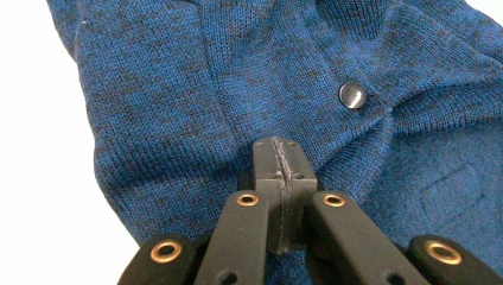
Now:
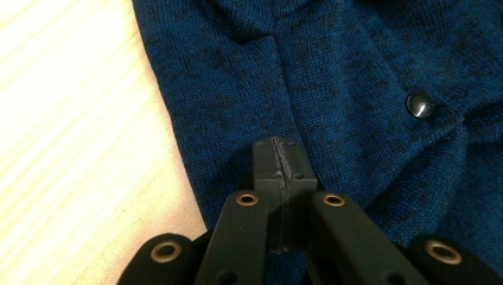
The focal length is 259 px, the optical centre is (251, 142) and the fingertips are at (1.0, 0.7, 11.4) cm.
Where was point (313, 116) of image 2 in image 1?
[241, 104]
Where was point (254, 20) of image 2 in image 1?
out of view
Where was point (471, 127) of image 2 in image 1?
[399, 117]
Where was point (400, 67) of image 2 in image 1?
[332, 57]
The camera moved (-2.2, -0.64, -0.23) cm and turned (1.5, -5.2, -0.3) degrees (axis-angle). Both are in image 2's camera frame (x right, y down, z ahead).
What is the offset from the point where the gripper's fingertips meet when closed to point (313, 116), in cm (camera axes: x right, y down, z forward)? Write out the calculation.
Same point in image 1: (241, 104)
Lens distortion: small
Without the rotation = (241, 104) rotated by (-1.5, 5.2, 0.3) degrees = (265, 111)
Shift in x = 265 - 313 = -48 px
Pixels from centre = 265 - 251 = 14 px
Depth = (focal length * move right - pixels from centre * move ahead) / shift = (259 * (-2.2) - 14 * (-0.23)) / (-48) = (-569.8 - (-3.22)) / (-48) = -566.58 / (-48) = 11.8 cm
Right of the camera = (x - centre x) * depth / focal length = (313 - 251) * 11.8 / 259 = 2.8 cm
Down from the camera = (y - centre y) * depth / focal length = (116 - 142) * 11.8 / 259 = -1.2 cm
From the fingertips = (right, down, depth) - fingertips = (2.8, -1.2, 11.8) - (1.0, 0.7, 11.4) = (1.8, -1.9, 0.4) cm
Would closing now pinch that exact spot? maybe
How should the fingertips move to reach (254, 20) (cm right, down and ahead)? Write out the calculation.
Same point in image 1: out of view, so can't triangulate
Depth ≈ 12.9 cm
Right of the camera = (x - centre x) * depth / focal length = (254 - 251) * 12.9 / 259 = 0.1 cm
Down from the camera = (y - centre y) * depth / focal length = (20 - 142) * 12.9 / 259 = -6.1 cm
From the fingertips = (right, down, depth) - fingertips = (0.1, -6.1, 12.9) - (1.0, 0.7, 11.4) = (-0.9, -6.8, 1.5) cm
Would closing now pinch that exact spot? no
